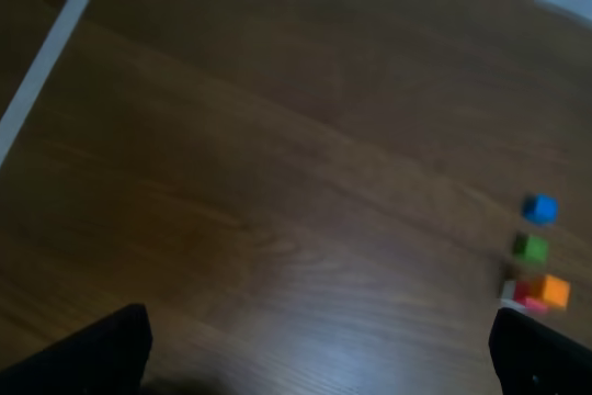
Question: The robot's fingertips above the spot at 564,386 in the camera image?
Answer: Yep.

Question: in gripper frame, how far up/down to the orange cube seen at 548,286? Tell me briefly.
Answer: Move the gripper 17.3 cm down.

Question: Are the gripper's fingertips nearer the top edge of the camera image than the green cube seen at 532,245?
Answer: Nope.

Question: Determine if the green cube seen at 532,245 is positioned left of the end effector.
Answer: Nope

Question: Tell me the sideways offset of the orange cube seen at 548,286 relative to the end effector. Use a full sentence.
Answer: In the left-right direction, the orange cube seen at 548,286 is displaced from the claw by 22.8 cm to the right.

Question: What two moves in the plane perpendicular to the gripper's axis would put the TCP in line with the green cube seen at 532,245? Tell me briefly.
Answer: You'd move 24.6 cm to the right and 17.1 cm down.

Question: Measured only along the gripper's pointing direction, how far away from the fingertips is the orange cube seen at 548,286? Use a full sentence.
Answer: The approach depth from the fingertips to the orange cube seen at 548,286 is about 23.2 cm.

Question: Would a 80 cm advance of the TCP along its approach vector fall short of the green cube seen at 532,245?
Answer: Nope

